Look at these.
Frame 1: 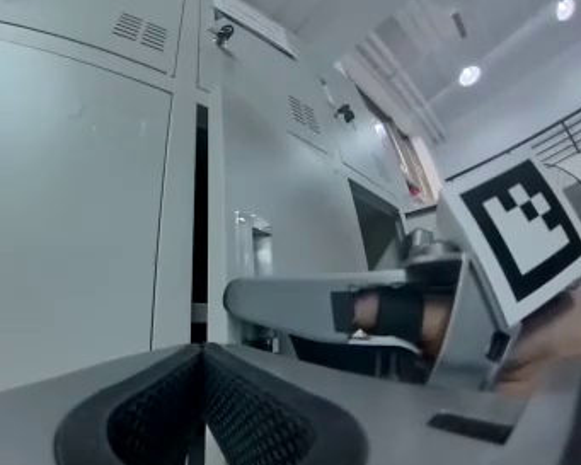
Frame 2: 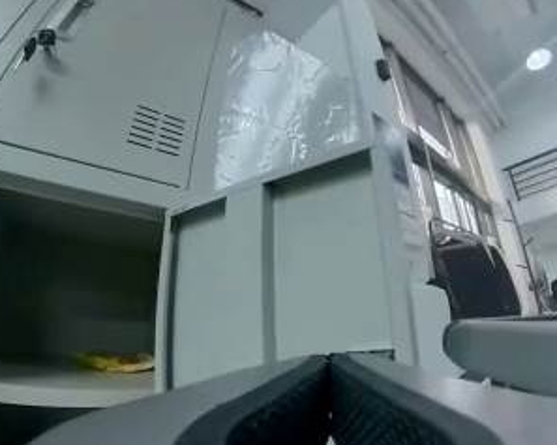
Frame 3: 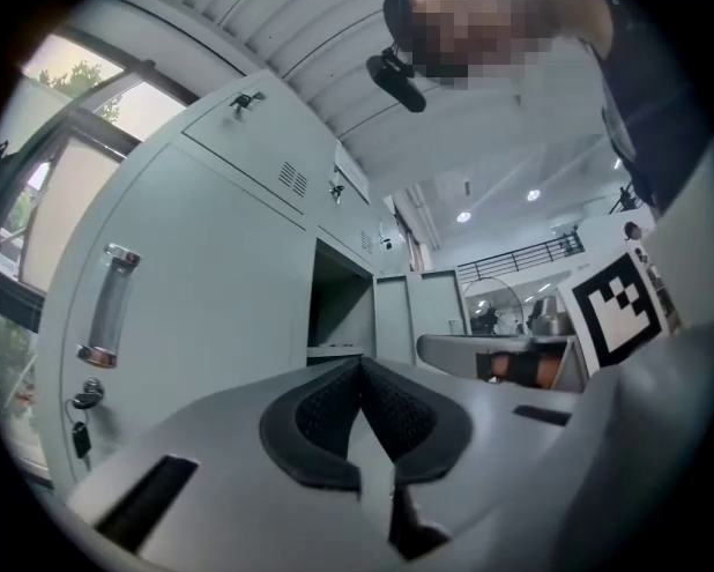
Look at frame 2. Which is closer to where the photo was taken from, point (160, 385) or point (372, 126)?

point (160, 385)

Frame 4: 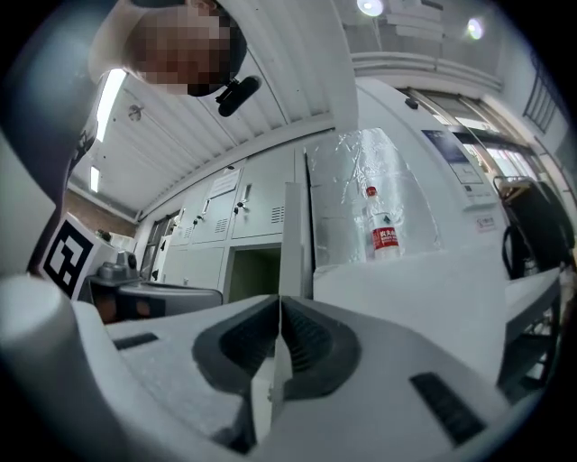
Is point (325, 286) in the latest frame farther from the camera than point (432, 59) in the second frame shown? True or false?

false

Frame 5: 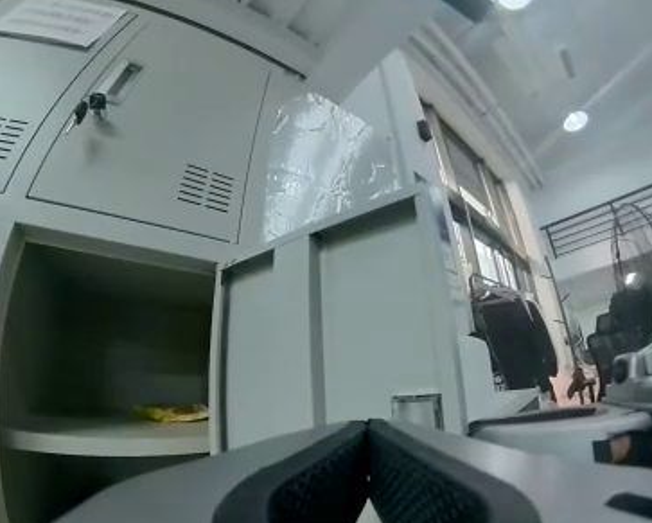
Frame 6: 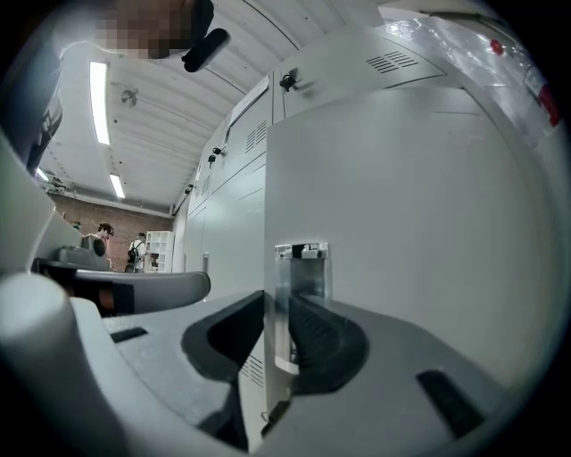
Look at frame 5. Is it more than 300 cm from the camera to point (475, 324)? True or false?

false

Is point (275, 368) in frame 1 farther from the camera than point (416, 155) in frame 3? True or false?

false

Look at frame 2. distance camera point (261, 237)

23.9 cm

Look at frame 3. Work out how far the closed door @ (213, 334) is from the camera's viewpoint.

15.7 cm

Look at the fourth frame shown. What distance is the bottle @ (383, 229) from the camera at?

29.3 cm

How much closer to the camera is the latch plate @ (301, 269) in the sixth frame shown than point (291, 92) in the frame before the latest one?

55.3 cm

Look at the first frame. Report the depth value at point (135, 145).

18.2 cm

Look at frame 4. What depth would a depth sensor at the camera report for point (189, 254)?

60.3 cm

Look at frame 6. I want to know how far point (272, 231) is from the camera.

12.1 cm

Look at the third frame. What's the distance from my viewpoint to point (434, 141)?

129.3 cm

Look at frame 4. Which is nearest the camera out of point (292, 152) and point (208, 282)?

point (208, 282)

